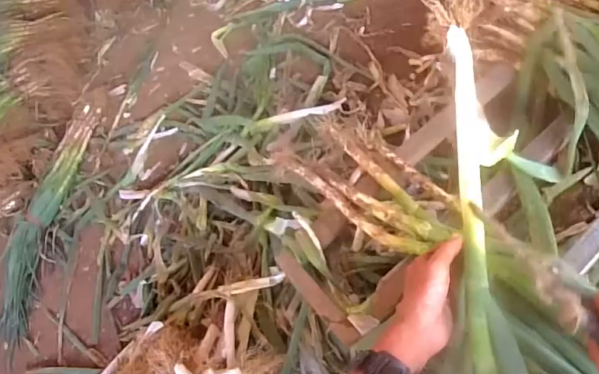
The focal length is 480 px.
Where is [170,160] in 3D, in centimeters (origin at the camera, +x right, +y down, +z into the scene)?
(-44.6, -9.1, 157.9)

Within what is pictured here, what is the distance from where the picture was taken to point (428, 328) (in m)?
0.447

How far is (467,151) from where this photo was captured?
53.6 cm

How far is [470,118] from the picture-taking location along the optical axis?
0.552 m

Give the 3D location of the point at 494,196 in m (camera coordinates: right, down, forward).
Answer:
(0.292, 0.014, 0.676)

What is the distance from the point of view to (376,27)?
5.089ft

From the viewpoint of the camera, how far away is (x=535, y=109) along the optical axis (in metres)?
1.066

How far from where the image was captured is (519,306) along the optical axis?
0.537m

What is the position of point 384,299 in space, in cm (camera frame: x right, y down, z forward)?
(11.6, 15.7, 65.3)

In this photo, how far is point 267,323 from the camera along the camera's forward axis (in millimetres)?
1039

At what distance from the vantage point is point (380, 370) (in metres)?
0.422

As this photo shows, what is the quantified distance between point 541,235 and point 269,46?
1.279 m

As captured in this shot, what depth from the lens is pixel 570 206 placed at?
93.7cm
